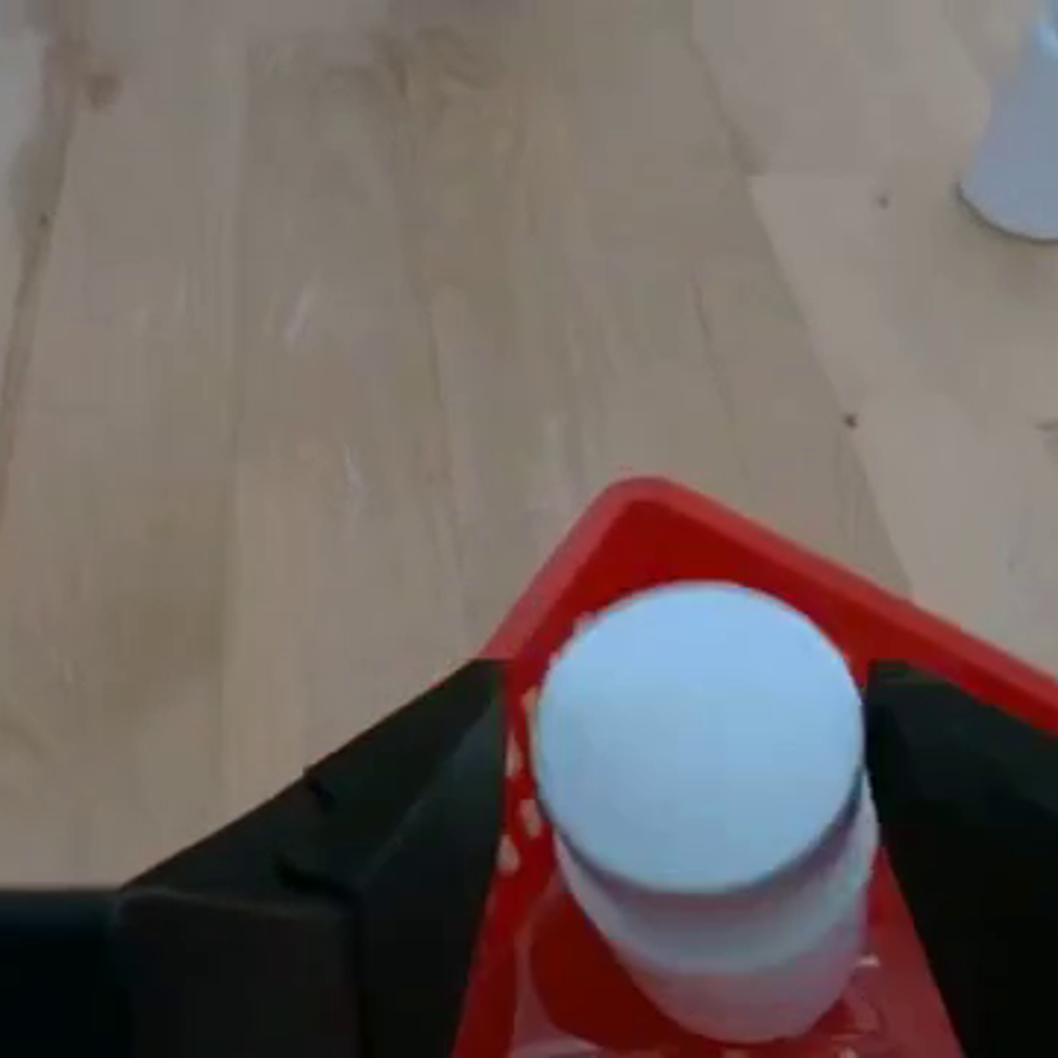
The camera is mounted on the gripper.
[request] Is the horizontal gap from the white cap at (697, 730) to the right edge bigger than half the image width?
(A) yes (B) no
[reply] (B) no
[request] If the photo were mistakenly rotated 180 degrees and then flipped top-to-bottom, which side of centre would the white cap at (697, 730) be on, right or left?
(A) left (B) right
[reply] (A) left
